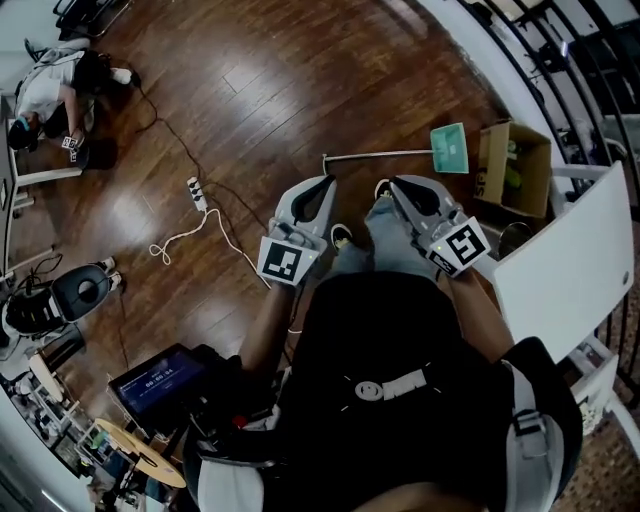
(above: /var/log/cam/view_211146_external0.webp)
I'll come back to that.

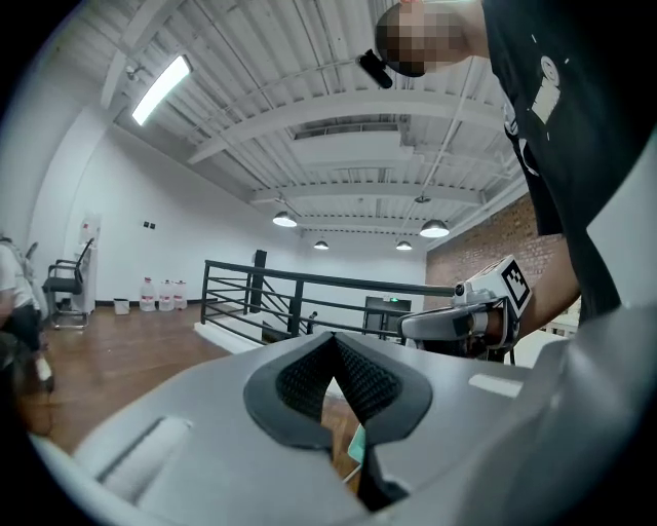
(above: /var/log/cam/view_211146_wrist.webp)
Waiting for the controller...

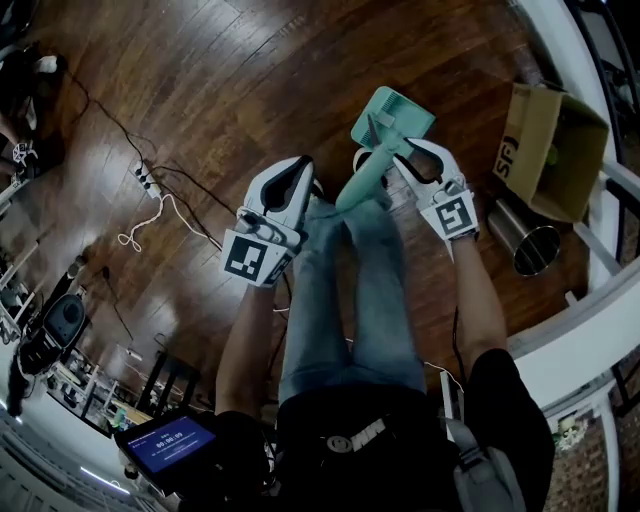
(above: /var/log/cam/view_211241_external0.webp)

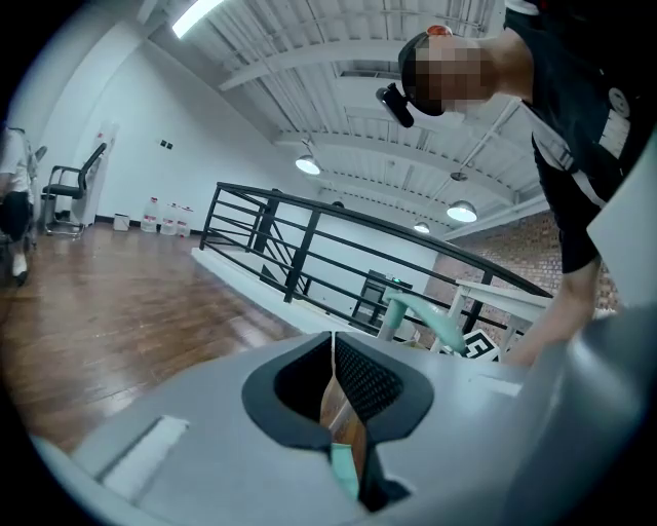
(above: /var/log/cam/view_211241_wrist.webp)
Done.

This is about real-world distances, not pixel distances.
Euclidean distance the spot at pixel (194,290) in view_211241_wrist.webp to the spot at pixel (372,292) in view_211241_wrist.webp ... 6.13 m
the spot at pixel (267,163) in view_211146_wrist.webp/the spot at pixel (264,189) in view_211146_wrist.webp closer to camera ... The spot at pixel (267,163) in view_211146_wrist.webp
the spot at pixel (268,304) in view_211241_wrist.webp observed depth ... 1.19 m
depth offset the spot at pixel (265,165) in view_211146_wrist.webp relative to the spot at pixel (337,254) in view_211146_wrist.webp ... -3.38 m
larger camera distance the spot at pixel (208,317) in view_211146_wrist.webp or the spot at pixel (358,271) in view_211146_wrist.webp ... The spot at pixel (358,271) in view_211146_wrist.webp
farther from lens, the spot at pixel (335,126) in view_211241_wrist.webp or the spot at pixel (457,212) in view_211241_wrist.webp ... The spot at pixel (335,126) in view_211241_wrist.webp
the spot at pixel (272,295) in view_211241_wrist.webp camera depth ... 1.23 m
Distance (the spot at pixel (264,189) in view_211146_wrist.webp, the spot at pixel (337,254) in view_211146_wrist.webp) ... 3.47 m
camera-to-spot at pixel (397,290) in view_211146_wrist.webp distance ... 1.12 m
